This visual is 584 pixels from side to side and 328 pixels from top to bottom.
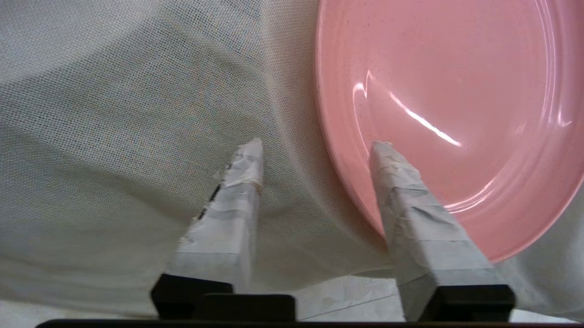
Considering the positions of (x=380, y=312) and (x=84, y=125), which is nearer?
(x=84, y=125)

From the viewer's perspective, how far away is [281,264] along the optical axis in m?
0.179

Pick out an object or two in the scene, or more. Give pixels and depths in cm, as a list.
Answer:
- pink plate (456, 114): 15.5 cm

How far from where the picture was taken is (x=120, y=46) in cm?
10.2

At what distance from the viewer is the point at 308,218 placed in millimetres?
139

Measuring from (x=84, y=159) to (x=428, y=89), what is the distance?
0.155 metres

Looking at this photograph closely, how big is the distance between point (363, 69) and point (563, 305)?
289 millimetres

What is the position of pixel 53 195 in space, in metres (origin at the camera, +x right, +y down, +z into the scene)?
(-0.100, 0.012, 0.122)

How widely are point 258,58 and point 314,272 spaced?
0.420ft

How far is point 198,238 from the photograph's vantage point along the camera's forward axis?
0.279ft

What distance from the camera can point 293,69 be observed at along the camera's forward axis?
11.7 centimetres

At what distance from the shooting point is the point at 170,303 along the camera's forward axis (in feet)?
0.228

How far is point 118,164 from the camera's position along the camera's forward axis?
0.385ft

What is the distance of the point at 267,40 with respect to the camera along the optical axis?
0.373 ft

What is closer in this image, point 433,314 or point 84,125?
point 433,314

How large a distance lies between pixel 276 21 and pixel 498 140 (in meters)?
0.140

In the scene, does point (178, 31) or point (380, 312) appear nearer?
point (178, 31)

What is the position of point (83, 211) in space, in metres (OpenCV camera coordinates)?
(-0.096, 0.020, 0.134)
